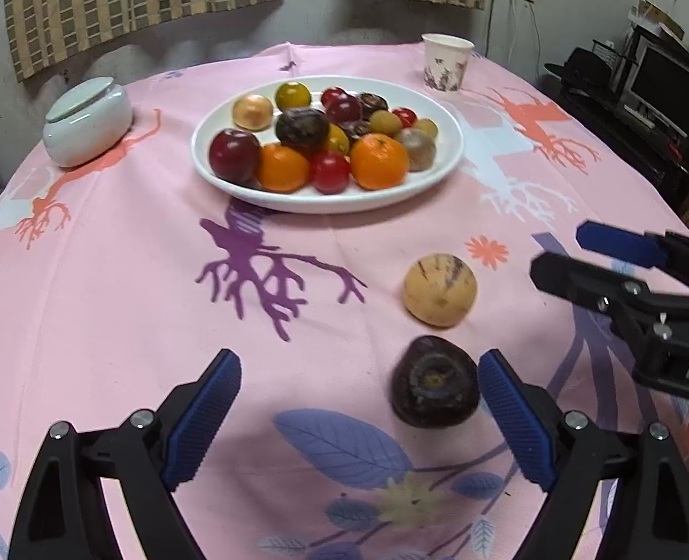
* **the spot at (350, 265) distance from viewpoint (cm):** 21.1
* **distance from camera to the spot at (592, 39) (cm):** 83.4
* **the spot at (173, 293) depth (cm):** 19.8
* **camera range to the spot at (334, 393) (cm):** 16.7
* **viewer distance to the spot at (226, 270) (cm):** 19.9
* **more distant: the spot at (530, 449) or the spot at (248, 284):** spot at (248, 284)
* **dist the spot at (226, 270) to the spot at (334, 393) (cm):** 10.1
